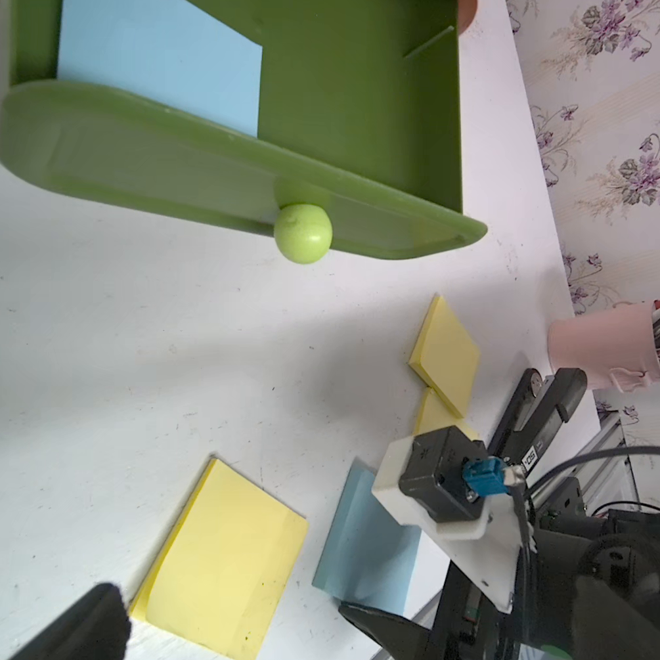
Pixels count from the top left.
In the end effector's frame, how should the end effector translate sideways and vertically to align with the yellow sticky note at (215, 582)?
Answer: Left by 7.6 cm, down by 11.8 cm.
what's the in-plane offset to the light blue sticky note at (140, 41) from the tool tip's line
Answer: Left by 8.1 cm, up by 11.1 cm.
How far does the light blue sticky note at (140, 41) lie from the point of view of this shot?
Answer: 16.3 cm.
